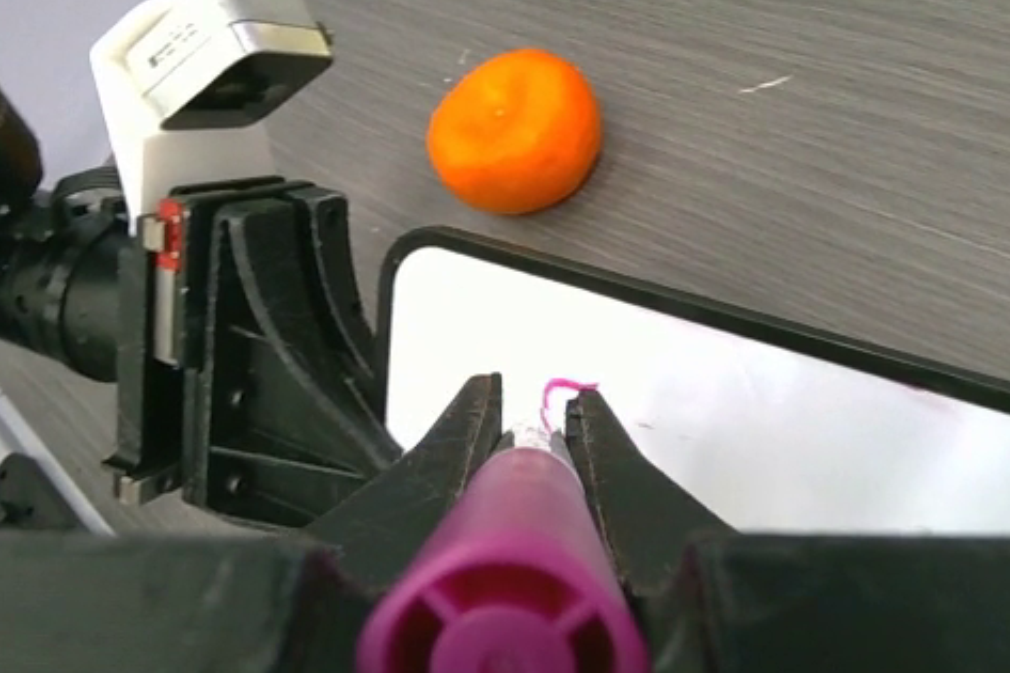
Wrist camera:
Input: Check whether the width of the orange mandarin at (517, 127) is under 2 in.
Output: Nope.
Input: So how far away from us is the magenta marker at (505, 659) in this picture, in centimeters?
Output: 5.3 cm or so.
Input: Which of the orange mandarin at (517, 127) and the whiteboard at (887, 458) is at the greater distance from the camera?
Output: Looks like the orange mandarin.
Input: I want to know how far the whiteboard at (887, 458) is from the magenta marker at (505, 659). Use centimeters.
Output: ~15.0 cm
